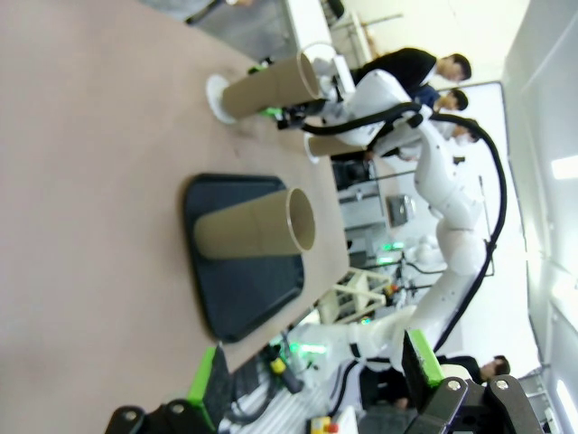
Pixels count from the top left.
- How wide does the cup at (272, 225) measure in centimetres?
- 7.2 cm
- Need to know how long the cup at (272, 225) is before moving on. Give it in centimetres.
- 17.0 cm
